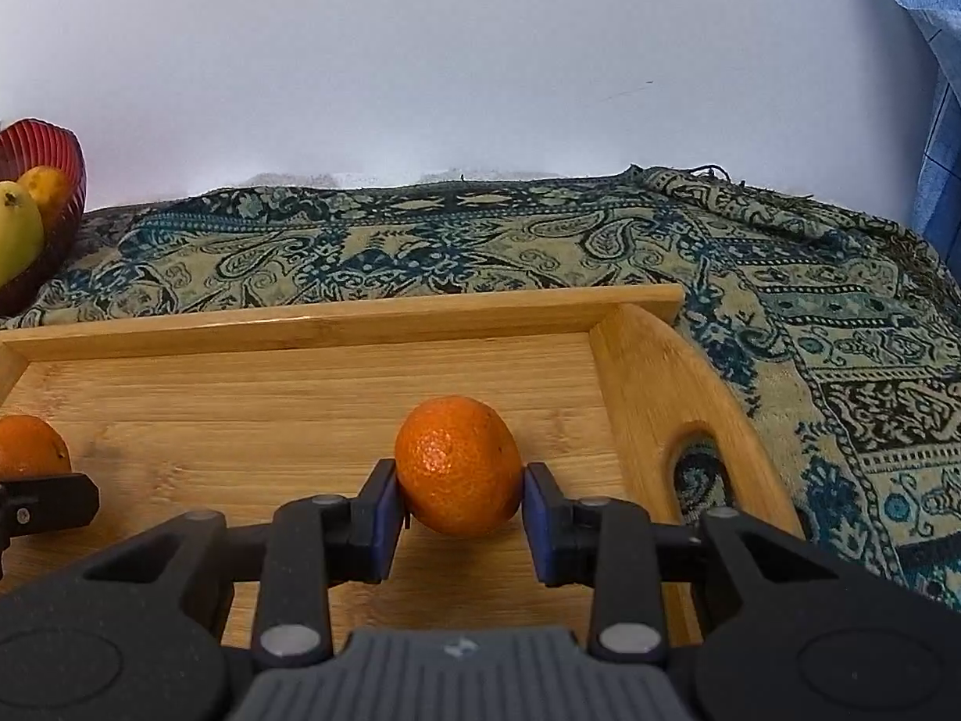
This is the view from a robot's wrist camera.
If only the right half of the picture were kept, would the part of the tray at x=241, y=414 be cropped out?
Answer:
yes
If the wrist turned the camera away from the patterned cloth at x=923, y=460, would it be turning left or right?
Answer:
left
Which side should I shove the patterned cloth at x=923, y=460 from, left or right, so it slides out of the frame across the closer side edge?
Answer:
left
